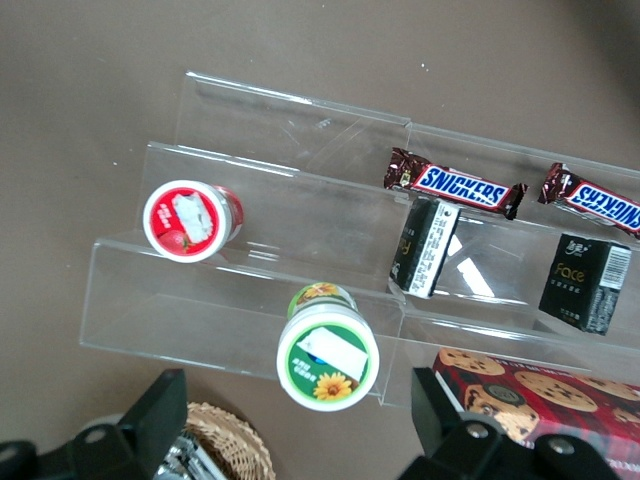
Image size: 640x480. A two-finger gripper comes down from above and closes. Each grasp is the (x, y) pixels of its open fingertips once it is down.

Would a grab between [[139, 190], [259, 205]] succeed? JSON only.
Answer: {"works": true}

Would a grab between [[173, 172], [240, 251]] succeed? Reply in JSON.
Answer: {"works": true}

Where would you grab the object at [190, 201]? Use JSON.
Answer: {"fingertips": [[187, 167], [208, 270]]}

